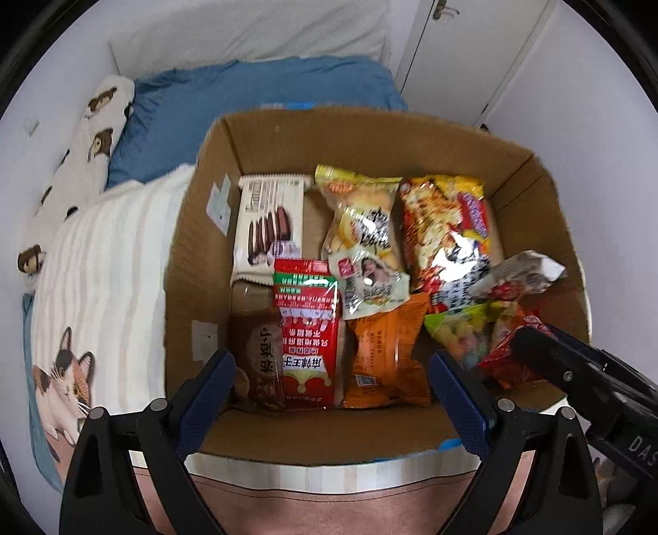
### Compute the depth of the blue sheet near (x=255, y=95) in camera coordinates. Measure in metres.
around 0.792 m

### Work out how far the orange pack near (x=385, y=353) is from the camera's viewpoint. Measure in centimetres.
around 19.4 cm

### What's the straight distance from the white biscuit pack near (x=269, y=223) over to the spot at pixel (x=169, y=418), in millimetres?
around 186 mm

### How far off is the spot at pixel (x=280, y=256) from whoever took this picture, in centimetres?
around 21.4 cm

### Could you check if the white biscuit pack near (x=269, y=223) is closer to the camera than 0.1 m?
no

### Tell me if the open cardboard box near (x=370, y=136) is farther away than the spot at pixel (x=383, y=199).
no

